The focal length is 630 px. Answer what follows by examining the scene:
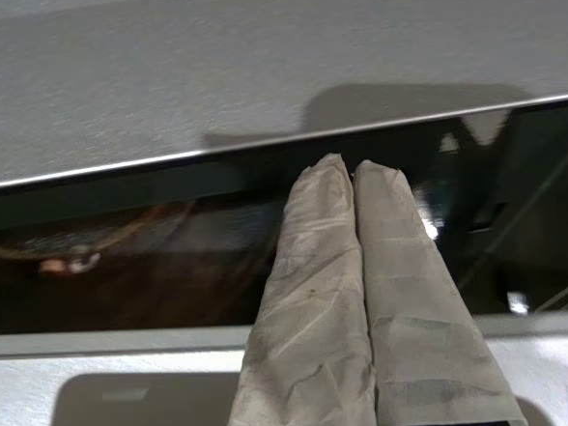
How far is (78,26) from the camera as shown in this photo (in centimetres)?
14.1

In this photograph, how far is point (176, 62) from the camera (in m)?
0.136

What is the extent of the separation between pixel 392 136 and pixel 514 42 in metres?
0.034

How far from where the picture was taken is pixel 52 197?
13.1 cm

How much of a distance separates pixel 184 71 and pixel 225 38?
0.012 meters

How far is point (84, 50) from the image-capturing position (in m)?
0.138

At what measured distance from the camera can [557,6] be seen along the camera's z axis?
0.449 ft

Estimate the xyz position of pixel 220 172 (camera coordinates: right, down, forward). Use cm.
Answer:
(-1.3, -0.9, 13.3)

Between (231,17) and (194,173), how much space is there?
0.121 feet

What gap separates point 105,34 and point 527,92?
0.092 metres

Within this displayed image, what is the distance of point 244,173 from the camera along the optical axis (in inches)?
5.30

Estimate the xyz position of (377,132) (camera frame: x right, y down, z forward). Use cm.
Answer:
(1.9, -1.6, 12.9)

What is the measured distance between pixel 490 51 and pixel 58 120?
3.64 inches

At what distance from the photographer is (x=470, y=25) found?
0.446 feet

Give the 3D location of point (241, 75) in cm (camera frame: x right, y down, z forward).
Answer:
(-0.9, -2.9, 13.4)

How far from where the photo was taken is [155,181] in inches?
5.22

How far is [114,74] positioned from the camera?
5.33 inches

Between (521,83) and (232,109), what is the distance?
60 mm
